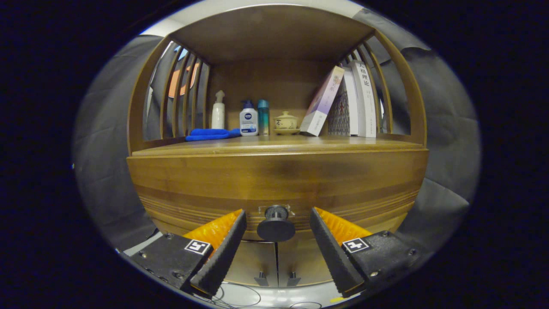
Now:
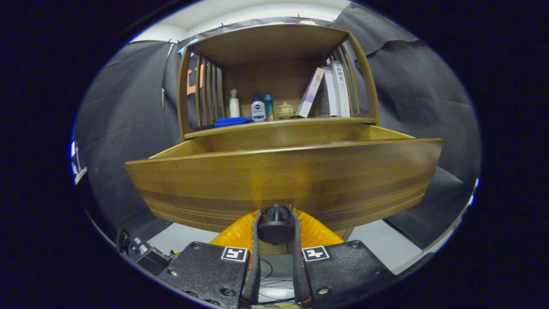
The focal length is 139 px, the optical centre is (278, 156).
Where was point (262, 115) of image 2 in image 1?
[254, 128]
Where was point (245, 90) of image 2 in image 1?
[236, 93]
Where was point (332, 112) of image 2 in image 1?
[352, 130]
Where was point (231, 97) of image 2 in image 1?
[216, 101]
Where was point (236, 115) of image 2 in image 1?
[220, 125]
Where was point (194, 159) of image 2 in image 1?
moved
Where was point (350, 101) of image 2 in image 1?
[377, 116]
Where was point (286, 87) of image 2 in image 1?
[288, 92]
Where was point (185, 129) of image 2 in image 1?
[137, 145]
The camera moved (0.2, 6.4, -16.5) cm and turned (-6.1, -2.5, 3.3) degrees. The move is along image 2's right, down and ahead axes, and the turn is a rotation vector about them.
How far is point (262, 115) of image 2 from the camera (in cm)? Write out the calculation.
Same point in image 1: (254, 128)
Lens distortion: too large to triangulate
Depth ≈ 58.9 cm
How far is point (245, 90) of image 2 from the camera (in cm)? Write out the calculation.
Same point in image 1: (236, 93)
Lens distortion: too large to triangulate
Depth ≈ 59.5 cm
